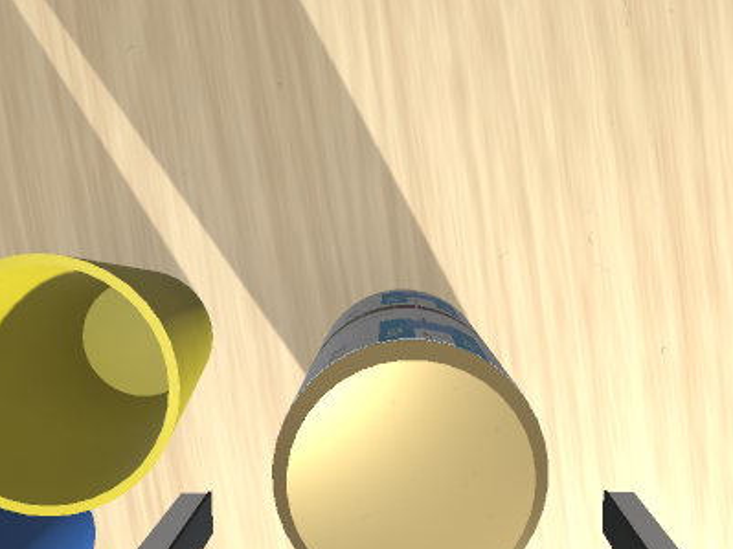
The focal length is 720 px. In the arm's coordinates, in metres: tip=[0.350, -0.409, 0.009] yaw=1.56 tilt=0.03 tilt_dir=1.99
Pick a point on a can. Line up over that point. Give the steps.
Can: at (408, 456)
Spot straight below the gripper: (406, 492)
Offset right in the picture ≈ 0.001 m
Offset up in the picture ≈ 0.009 m
Picture right, in the arm's axes = (cos(yaw), sin(yaw)) = (cos(1.56), sin(1.56)) = (0.011, 1.000)
Picture up, in the arm's axes = (-sin(yaw), cos(yaw)) = (-1.000, 0.011)
Move = offset right * picture right + offset up * picture up = 0.001 * (0.011, 1.000) + 0.009 * (-1.000, 0.011) = (-0.009, 0.001) m
Goal = tip + move = (0.350, -0.409) + (-0.009, 0.001) = (0.341, -0.408) m
Distance to move = sqrt((-0.009)^2 + 0.001^2) = 0.009 m
Lined up to begin with (within 0.02 m)? 0.009 < 0.02, so yes
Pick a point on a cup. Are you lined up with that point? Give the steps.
Cup: at (56, 379)
Spot straight below the gripper: (406, 492)
Offset right in the picture ≈ -0.123 m
Offset up in the picture ≈ 0.006 m
Picture right, in the arm's axes = (cos(yaw), sin(yaw)) = (cos(1.56), sin(1.56)) = (0.011, 1.000)
Picture up, in the arm's axes = (-sin(yaw), cos(yaw)) = (-1.000, 0.011)
Move = offset right * picture right + offset up * picture up = -0.123 * (0.011, 1.000) + 0.006 * (-1.000, 0.011) = (-0.007, -0.123) m
Goal = tip + move = (0.350, -0.409) + (-0.007, -0.123) = (0.343, -0.532) m
Distance to move = sqrt((-0.007)^2 + (-0.123)^2) = 0.123 m
Lined up (within 0.02 m)? 0.123 >= 0.02, so no
